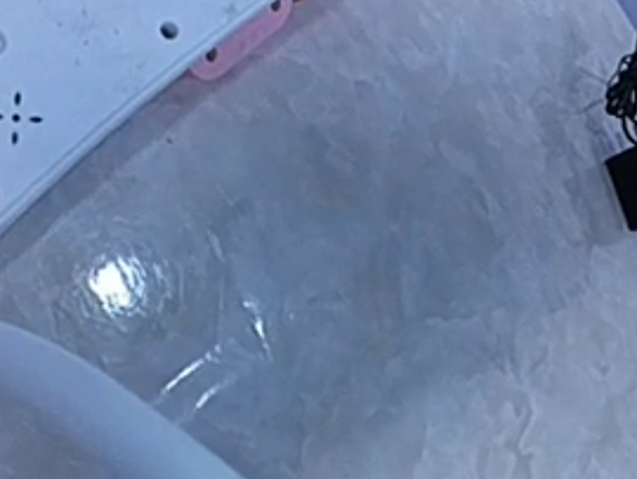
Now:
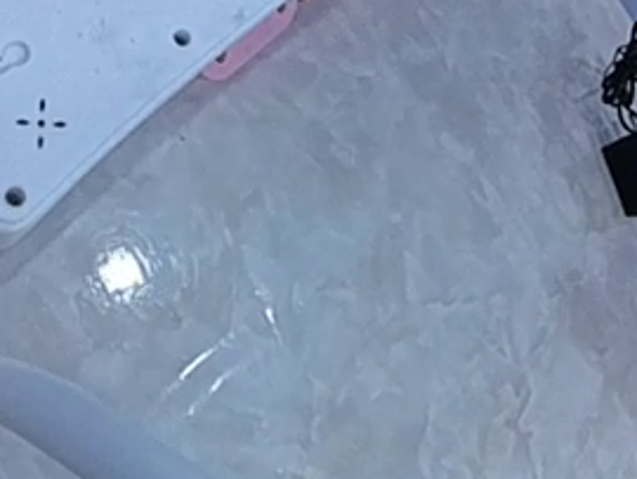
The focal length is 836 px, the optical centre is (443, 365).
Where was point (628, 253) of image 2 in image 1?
[632, 269]
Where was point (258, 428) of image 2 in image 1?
[245, 447]
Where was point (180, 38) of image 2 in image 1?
[167, 31]
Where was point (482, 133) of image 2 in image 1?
[483, 142]
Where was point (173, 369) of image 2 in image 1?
[155, 383]
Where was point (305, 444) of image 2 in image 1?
[295, 465]
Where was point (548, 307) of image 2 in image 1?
[550, 323]
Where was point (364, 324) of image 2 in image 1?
[359, 338]
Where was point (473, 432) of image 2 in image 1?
[471, 453]
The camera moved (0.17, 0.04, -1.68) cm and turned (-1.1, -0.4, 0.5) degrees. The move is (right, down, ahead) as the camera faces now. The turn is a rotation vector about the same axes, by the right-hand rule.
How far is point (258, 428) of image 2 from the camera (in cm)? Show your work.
Same point in image 1: (245, 447)
Lens distortion: small
Without the rotation = (245, 447) rotated by (1.1, 0.4, -0.5) degrees = (252, 432)
Parallax in x = 252 - 258 = -6 px, too small to triangulate
Depth: about 29.2 cm
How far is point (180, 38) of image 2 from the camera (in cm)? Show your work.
Same point in image 1: (167, 31)
Lens distortion: too large to triangulate
Depth: about 23.4 cm
